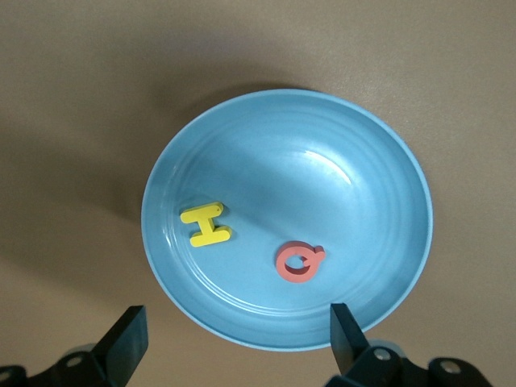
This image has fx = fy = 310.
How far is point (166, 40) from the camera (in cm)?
19.8
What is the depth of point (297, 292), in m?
0.25
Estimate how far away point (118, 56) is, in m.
0.20
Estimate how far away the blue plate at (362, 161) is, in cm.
20.5
